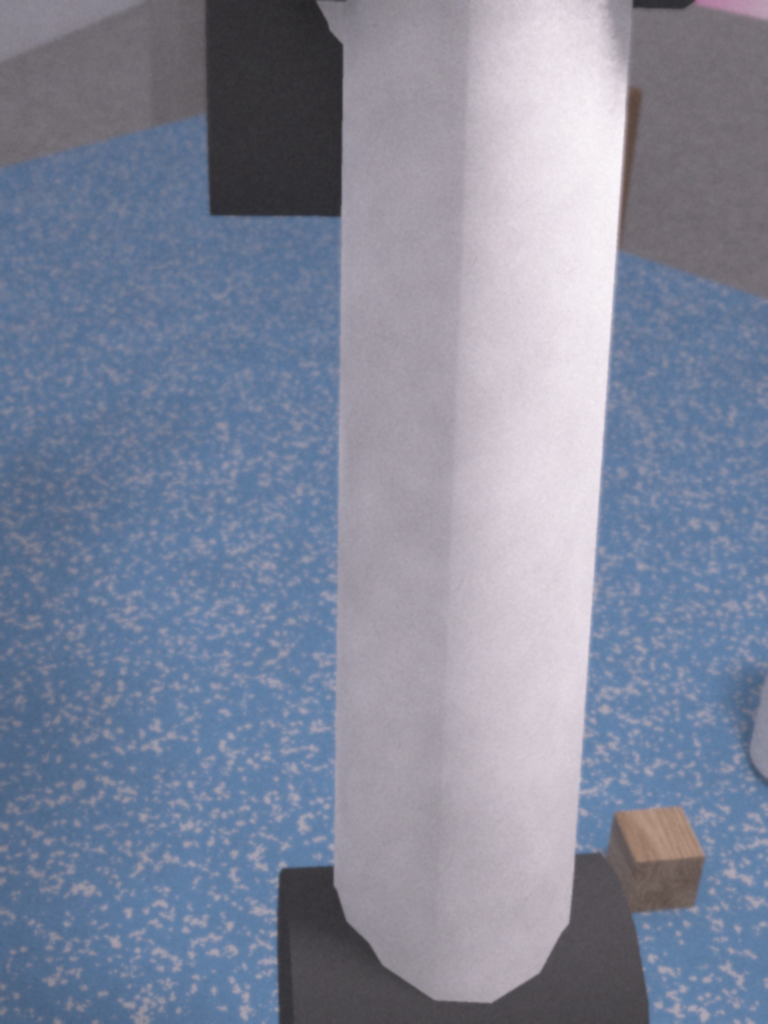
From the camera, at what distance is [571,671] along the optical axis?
444 mm

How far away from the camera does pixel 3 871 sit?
2.411ft

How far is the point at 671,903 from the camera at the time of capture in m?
0.733

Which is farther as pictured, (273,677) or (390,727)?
(273,677)

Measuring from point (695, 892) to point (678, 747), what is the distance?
4.83 inches

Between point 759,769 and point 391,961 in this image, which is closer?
point 391,961

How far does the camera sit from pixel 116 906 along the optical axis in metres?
0.719

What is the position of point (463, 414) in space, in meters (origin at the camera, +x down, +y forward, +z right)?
(-0.026, 0.403, 0.022)

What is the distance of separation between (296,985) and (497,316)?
21.5 cm

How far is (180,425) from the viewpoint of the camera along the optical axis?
1133 millimetres

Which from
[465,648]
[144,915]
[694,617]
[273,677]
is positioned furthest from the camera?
[694,617]

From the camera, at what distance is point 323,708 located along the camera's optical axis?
0.854 metres

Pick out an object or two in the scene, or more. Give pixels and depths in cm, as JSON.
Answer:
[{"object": "cube", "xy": [656, 858], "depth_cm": 71.6}]

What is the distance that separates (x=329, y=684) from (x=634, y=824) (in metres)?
0.215

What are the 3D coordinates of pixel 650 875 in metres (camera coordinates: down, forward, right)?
(0.176, 0.719, 0.129)

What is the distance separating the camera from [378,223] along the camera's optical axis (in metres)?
0.401

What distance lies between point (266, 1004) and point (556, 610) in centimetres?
32.9

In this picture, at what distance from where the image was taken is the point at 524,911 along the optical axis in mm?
458
